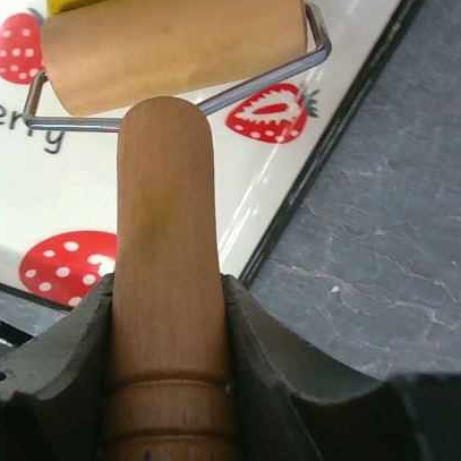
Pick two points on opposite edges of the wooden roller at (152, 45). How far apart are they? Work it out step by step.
Physical size ~ 9.3 cm
Opposite edges: (48, 75), (304, 2)
Apparent size = sqrt((304 - 48)**2 + (75 - 2)**2) = 266 px
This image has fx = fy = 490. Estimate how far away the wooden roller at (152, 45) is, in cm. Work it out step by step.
Depth = focal length * physical size / apparent size = 490 * 9.3 / 266 = 17.1 cm
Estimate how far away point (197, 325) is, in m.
0.10
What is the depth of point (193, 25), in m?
0.17
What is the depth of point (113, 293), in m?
0.12
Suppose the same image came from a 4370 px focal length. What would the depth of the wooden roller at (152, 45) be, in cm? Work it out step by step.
Depth = focal length * physical size / apparent size = 4370 * 9.3 / 266 = 152.8 cm
